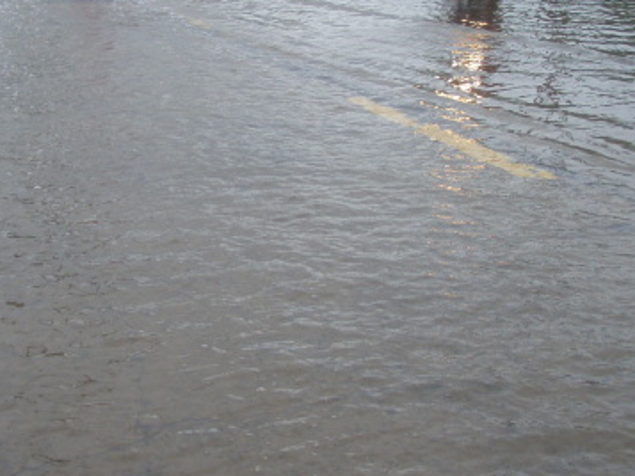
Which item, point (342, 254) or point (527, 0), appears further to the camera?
point (527, 0)

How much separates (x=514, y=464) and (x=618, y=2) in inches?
442

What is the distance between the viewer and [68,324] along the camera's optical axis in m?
4.03

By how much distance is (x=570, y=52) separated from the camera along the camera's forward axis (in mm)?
10033

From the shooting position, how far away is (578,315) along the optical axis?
4184 millimetres

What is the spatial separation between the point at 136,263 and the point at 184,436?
1.48 m

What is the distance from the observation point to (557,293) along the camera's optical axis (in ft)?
14.4

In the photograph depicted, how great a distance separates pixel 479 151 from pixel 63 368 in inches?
134

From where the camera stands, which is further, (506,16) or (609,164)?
(506,16)

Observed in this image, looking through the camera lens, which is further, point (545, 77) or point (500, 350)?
point (545, 77)

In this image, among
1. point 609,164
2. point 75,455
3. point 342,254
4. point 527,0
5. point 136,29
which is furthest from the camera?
point 527,0

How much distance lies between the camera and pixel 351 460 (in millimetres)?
3162

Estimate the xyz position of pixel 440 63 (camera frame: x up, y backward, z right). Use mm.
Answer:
(1356, -9399, 948)

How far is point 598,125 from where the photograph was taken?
7233 mm

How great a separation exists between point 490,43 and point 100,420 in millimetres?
7765

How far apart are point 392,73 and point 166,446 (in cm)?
600

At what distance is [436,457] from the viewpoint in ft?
10.5

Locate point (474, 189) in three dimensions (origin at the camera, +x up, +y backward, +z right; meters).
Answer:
(0.23, -5.79, 0.74)

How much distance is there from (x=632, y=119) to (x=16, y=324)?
4.54 metres

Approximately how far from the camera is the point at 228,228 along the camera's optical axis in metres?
5.09

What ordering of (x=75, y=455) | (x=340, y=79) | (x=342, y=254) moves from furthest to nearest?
(x=340, y=79), (x=342, y=254), (x=75, y=455)

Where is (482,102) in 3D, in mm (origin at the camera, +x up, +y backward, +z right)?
(882, -7895, 1068)

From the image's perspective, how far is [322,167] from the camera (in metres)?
6.11
